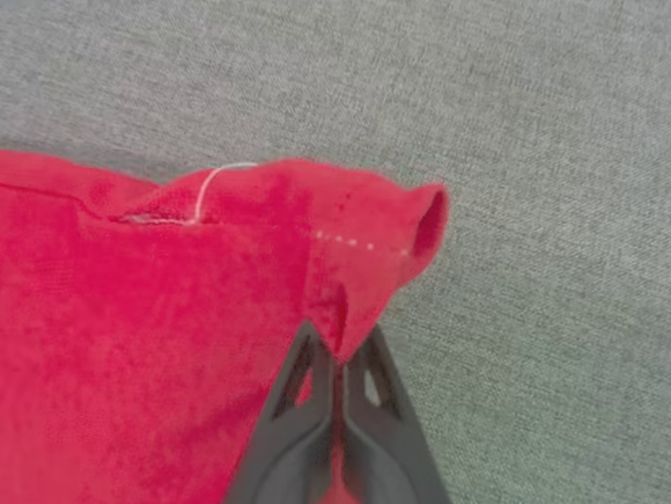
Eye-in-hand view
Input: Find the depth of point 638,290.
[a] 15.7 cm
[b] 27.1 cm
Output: a
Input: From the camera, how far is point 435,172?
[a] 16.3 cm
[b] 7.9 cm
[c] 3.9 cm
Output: a
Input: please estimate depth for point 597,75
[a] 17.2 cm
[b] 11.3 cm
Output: a
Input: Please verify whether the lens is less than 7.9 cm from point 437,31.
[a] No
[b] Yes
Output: a
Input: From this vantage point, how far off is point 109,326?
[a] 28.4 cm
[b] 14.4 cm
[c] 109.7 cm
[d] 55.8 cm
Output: b
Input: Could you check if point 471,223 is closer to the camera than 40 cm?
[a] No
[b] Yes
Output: b
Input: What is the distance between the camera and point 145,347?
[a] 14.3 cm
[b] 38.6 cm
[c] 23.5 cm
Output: a
